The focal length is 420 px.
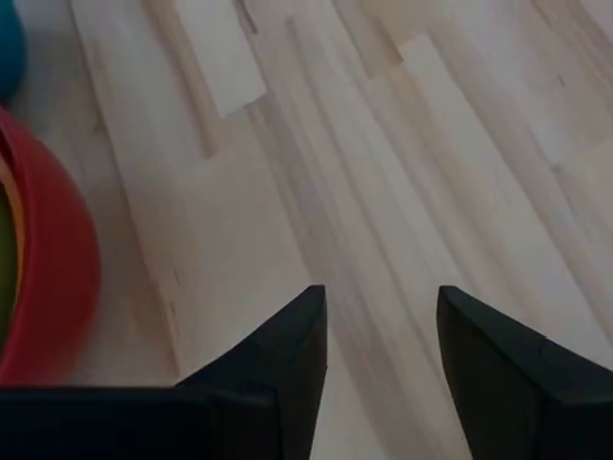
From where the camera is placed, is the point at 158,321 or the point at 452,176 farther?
the point at 158,321

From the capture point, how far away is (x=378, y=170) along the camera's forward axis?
10.87 inches

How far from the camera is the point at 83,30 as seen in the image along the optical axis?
38.7 centimetres

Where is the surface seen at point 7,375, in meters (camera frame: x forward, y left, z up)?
(0.185, 0.127, -0.062)

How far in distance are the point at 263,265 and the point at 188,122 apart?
0.436 ft

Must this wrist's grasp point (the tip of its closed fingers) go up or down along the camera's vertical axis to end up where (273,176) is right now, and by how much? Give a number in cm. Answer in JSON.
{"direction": "up", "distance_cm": 5.7}

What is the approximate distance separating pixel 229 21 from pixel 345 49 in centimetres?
10.5

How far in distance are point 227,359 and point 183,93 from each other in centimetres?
31.3

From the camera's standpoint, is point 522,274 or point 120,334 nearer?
point 522,274

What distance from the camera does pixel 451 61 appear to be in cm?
27.4

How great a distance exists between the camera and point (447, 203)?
0.258 meters

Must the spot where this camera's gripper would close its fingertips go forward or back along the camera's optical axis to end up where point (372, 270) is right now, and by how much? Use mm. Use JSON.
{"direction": "forward", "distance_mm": 158}

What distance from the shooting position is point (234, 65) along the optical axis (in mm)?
329

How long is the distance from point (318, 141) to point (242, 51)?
0.340 feet

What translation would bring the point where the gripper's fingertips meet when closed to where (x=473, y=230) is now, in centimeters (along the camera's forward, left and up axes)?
(14.2, -8.5, 1.9)

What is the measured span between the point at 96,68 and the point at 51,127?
64 millimetres

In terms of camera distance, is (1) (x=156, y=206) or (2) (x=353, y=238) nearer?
(2) (x=353, y=238)

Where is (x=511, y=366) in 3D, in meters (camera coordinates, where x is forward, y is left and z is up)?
(0.064, -0.033, -0.022)

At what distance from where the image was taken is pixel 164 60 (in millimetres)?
352

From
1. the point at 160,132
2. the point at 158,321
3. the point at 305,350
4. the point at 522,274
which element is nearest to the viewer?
the point at 305,350

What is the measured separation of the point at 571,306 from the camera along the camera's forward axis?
225 millimetres

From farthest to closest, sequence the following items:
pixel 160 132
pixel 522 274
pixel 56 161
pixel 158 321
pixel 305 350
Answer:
pixel 160 132 → pixel 158 321 → pixel 56 161 → pixel 522 274 → pixel 305 350

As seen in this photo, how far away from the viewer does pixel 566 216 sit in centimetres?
23.4

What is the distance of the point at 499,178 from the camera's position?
25.0 cm

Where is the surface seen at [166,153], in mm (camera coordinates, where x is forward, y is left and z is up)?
(333, 109, 60)

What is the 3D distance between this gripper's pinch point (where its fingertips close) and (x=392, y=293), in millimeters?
156

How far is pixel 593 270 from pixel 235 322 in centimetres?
22.7
